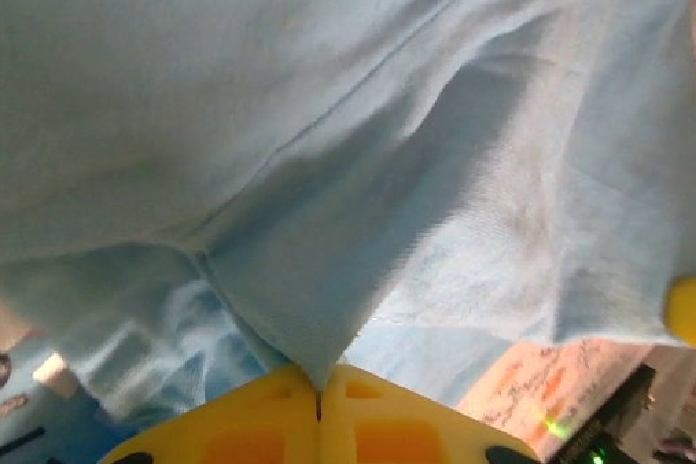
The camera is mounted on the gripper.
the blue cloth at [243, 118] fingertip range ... 5 cm
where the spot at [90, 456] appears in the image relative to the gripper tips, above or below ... below
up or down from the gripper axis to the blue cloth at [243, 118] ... up
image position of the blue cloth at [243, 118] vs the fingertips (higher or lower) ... higher
